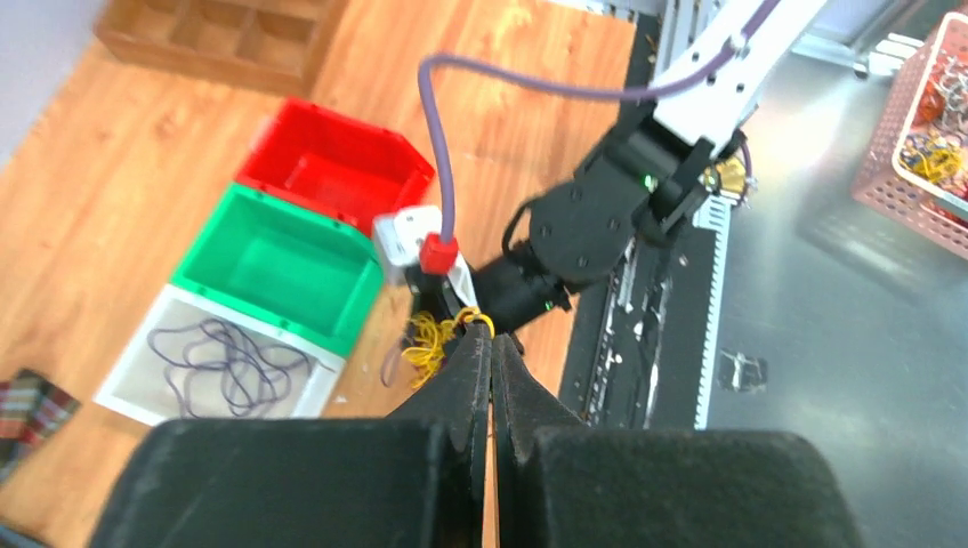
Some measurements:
[INFO] white bin (x, y): column 131, row 387
[INFO] grip width for the green bin: 11.8 cm
[INFO] pixel of the red bin: column 332, row 171
